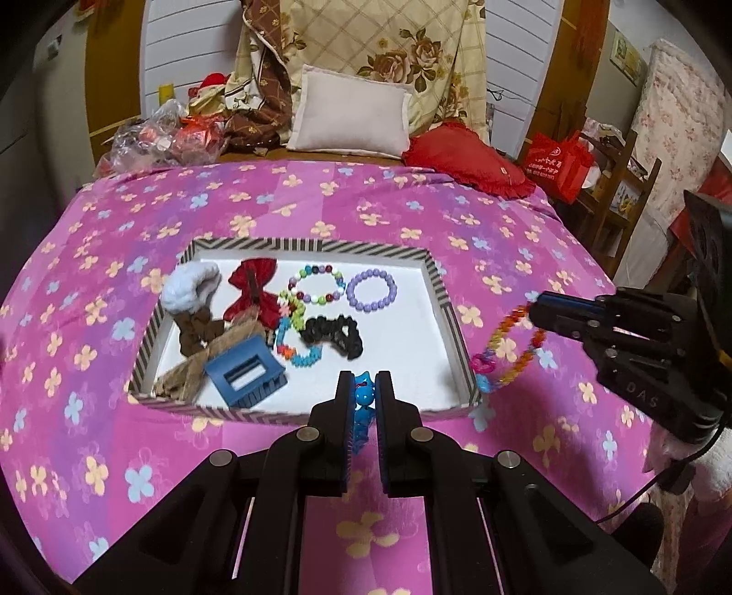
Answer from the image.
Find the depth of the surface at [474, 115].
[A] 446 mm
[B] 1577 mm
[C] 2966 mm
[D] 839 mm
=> [D]
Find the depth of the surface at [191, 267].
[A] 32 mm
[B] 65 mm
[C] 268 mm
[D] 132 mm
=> [C]
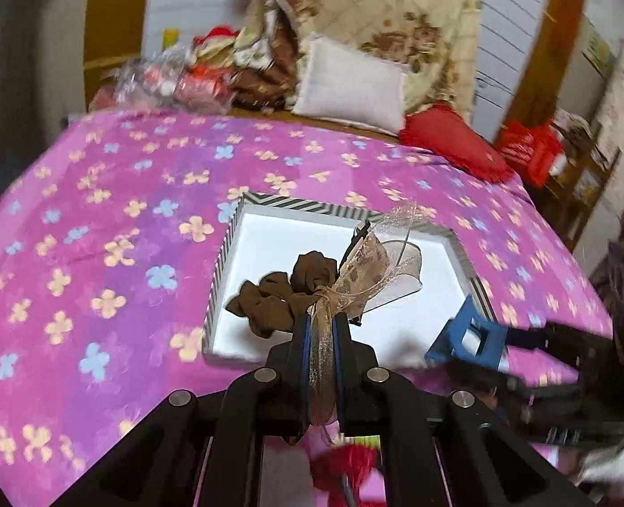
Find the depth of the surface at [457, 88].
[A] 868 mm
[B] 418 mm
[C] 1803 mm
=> [A]
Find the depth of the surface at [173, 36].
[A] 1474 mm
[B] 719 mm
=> [B]
